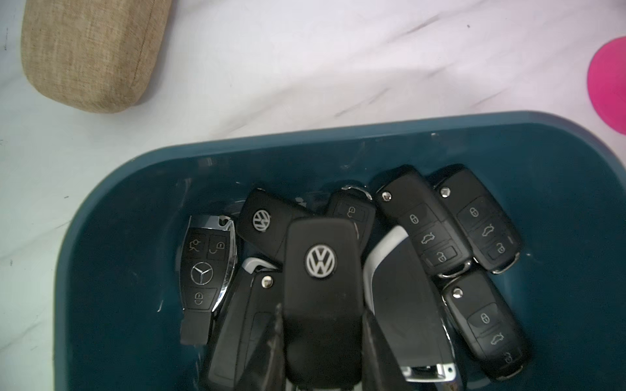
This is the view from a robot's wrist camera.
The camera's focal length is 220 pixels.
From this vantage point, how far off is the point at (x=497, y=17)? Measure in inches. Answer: Roughly 6.3 inches from the viewpoint.
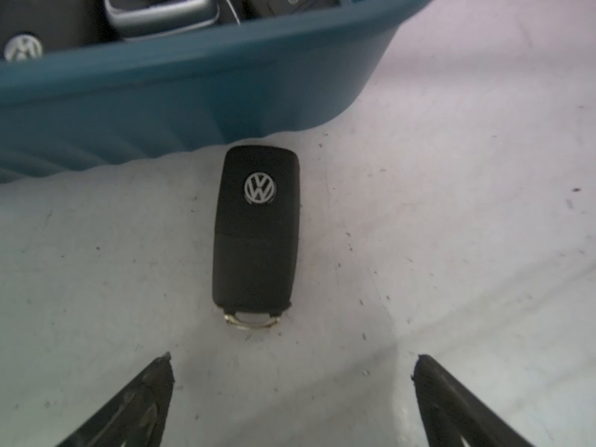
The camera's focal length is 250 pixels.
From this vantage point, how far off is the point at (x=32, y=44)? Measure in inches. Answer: Roughly 2.9 inches from the viewpoint.
